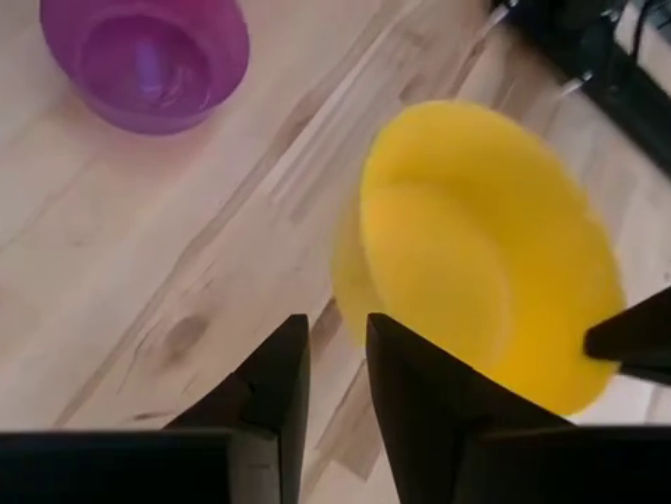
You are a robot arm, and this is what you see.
direction to move the purple bowl @ (150, 55) to reach the yellow bowl @ (474, 256), left or right: right
In image terms, the vertical direction the purple bowl @ (150, 55) must move to reach the yellow bowl @ (474, 256) is down.
Along the camera's depth axis, the yellow bowl @ (474, 256) relative to the purple bowl @ (150, 55) is closer.
